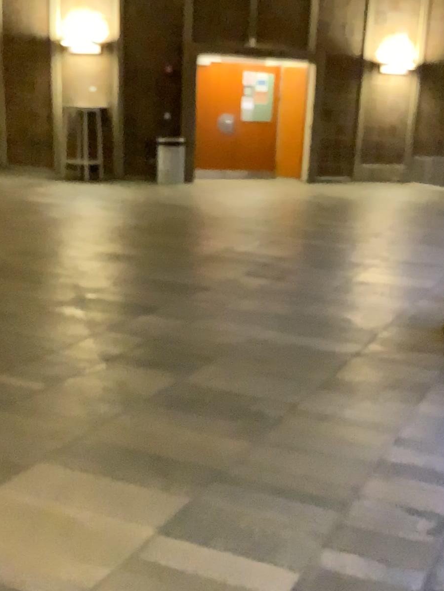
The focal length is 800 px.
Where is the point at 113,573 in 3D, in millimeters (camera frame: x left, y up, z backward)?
(285, -733, -2063)

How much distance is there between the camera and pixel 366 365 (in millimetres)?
3876

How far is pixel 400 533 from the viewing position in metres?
2.32

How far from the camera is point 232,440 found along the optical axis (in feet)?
9.74

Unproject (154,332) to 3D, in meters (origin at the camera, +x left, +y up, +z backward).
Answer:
(0.36, -0.20, -4.31)

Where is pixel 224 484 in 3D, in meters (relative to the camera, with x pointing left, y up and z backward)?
(-0.01, -0.63, -2.62)

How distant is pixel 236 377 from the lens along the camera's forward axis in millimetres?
3661

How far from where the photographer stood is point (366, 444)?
297 centimetres

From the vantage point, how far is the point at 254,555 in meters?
2.18

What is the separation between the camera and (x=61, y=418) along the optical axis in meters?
3.13

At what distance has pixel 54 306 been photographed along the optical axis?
4785mm

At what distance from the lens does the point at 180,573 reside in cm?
207
